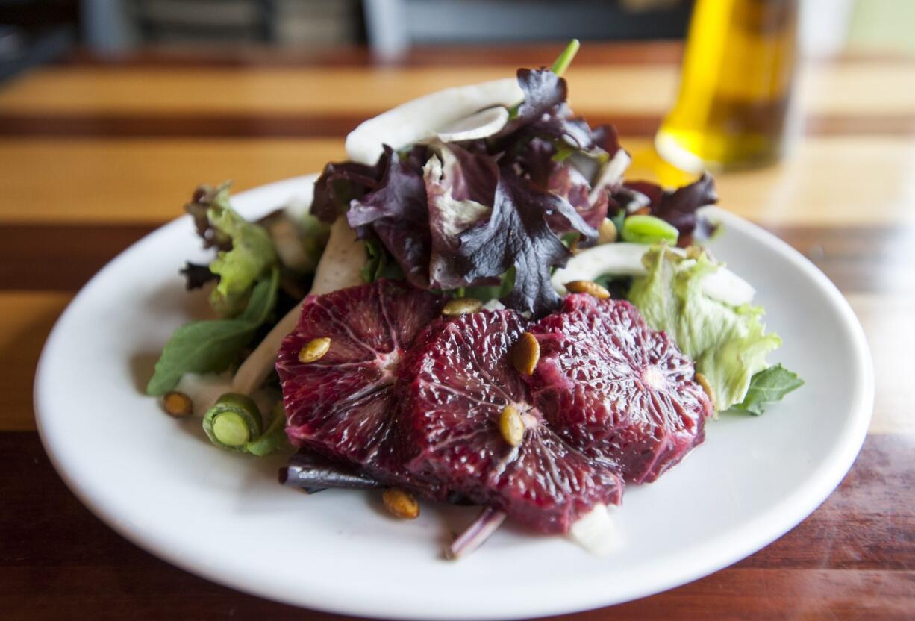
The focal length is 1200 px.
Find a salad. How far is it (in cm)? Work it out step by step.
Location: (472, 316)
Opposite edges: (174, 334), (760, 316)
Span in pixels = sqrt((760 - 174)^2 + (334 - 316)^2) = 586 px
True span ≈ 15.1 cm
Distance = focal length * true span / span in pixels = 1200 * 15.1 / 586 = 30.9 cm
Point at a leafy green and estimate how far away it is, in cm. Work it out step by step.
Location: (704, 323)
Opposite edges: (645, 254), (751, 376)
Span in pixels = sqrt((751 - 645)^2 + (376 - 254)^2) = 162 px
True span ≈ 4.3 cm
Distance = focal length * true span / span in pixels = 1200 * 4.3 / 162 = 31.9 cm
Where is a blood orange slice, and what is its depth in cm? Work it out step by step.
Location: (473, 435)
Opposite edges: (418, 340), (574, 522)
Span in pixels = sqrt((574 - 418)^2 + (522 - 340)^2) = 240 px
True span ≈ 5.4 cm
Distance = focal length * true span / span in pixels = 1200 * 5.4 / 240 = 27.0 cm
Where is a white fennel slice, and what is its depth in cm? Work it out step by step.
Location: (634, 267)
Opposite edges: (555, 271), (755, 289)
Span in pixels = sqrt((755 - 555)^2 + (289 - 271)^2) = 201 px
True span ≈ 5.5 cm
Distance = focal length * true span / span in pixels = 1200 * 5.5 / 201 = 32.8 cm
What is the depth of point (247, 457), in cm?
29.3
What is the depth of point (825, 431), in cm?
29.0
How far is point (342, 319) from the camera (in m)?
0.302
